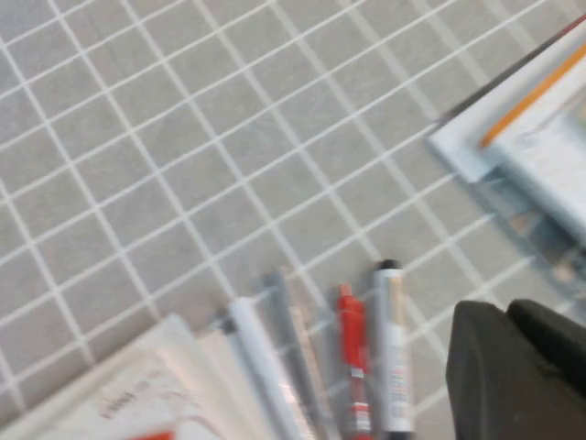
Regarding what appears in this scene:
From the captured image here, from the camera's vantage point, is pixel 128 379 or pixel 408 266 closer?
pixel 128 379

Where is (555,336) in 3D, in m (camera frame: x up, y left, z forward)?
(-0.019, -0.047, 0.098)

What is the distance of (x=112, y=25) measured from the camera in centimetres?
43.8

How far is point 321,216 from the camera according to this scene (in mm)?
390

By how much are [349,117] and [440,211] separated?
96mm

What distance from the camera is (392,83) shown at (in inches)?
16.62

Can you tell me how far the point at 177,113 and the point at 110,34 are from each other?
88 mm

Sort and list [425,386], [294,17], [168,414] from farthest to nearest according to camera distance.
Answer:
[294,17] → [425,386] → [168,414]

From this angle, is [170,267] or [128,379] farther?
[170,267]

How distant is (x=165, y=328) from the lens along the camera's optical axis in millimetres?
345

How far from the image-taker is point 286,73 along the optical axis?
0.425 meters

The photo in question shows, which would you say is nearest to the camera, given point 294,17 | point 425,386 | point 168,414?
point 168,414

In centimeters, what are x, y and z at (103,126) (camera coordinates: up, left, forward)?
(7.5, 13.6, 41.2)

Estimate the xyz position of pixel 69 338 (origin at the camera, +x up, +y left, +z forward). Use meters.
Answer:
(-0.072, 0.142, 0.363)

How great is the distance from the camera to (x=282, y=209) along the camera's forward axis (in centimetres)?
39.2

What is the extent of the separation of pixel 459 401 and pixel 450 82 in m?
0.356

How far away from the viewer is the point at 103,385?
1.053 ft

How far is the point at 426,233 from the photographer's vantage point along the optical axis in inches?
15.23

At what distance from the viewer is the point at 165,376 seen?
321 millimetres

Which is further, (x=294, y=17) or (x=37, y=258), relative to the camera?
(x=294, y=17)

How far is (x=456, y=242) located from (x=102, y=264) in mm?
243

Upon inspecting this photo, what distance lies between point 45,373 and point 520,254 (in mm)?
323

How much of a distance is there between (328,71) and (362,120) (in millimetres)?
48
